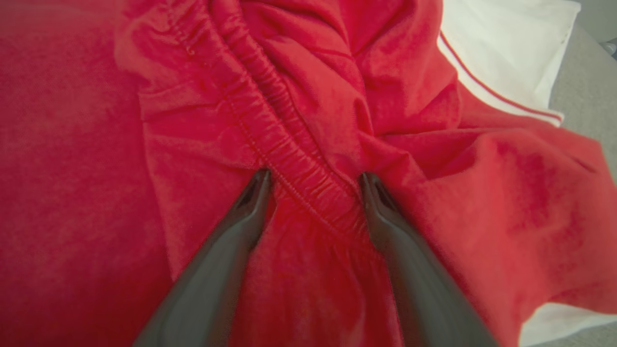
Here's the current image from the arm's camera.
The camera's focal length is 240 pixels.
| viewer distance to pixel (553, 23) | 11.7 cm |
| pixel (520, 13) camera distance | 11.7 cm |
| viewer distance to pixel (423, 314) | 5.5 cm |
